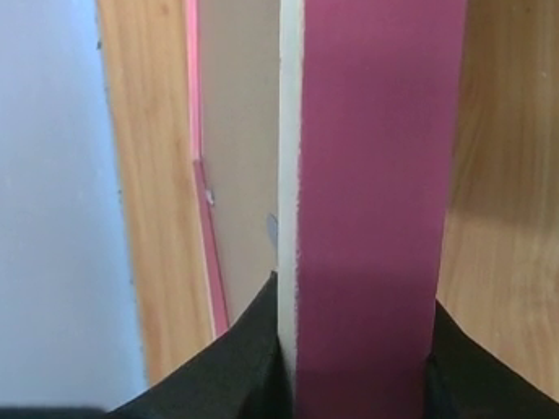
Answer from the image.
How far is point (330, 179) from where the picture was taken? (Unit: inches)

3.4

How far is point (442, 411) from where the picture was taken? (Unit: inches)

3.2

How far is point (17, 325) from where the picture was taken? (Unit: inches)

25.4

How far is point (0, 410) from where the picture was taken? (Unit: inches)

1.5

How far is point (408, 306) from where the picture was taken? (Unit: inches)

3.6

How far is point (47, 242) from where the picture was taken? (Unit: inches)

25.5

